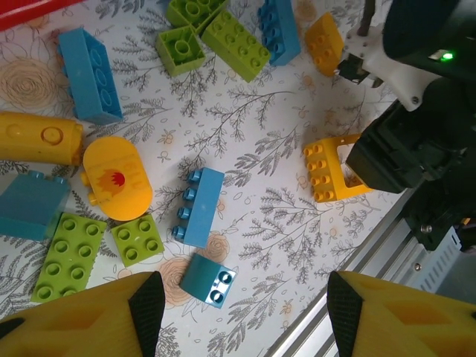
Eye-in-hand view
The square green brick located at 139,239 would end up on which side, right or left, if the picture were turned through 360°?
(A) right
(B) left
(B) left
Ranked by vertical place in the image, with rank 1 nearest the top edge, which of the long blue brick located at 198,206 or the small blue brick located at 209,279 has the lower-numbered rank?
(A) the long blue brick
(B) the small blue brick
(A) the long blue brick
